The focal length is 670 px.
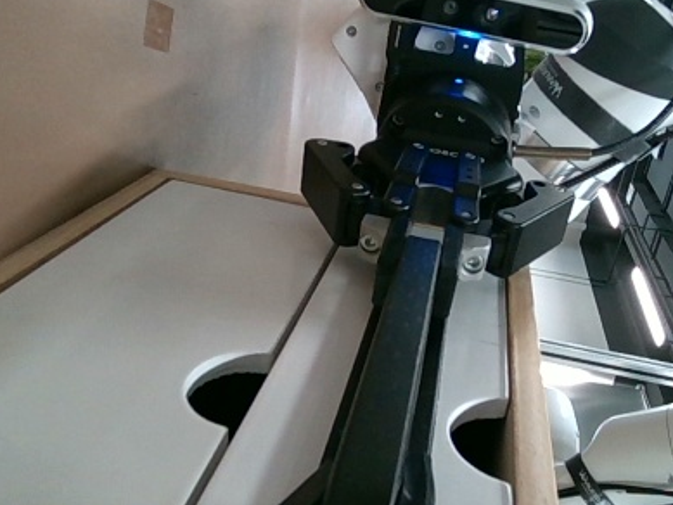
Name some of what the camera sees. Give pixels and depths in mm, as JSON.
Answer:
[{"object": "white panel", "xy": [61, 402], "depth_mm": 209}, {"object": "bar", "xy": [405, 367], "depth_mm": 169}]

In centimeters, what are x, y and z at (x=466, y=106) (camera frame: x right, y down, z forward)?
(5.9, -6.6, 29.8)

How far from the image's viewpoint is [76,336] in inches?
9.44

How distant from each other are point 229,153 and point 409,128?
0.223 metres

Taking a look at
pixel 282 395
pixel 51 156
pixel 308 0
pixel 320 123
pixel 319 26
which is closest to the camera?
pixel 282 395

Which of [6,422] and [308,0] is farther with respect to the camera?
[308,0]

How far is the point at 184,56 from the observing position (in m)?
0.392

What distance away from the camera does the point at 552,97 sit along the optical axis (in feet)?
1.432

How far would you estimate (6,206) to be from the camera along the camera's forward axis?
10.55 inches

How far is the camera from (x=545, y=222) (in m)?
0.302

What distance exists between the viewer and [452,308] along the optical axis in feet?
0.906

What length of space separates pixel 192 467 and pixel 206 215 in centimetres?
17.1

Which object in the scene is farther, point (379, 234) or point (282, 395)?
point (379, 234)

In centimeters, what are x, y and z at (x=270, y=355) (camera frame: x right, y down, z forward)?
(-2.3, 3.6, 24.3)

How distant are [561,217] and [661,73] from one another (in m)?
0.169

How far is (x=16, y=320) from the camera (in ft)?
0.803

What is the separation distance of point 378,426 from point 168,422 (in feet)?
0.270

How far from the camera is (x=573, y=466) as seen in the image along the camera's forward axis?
73.6 centimetres
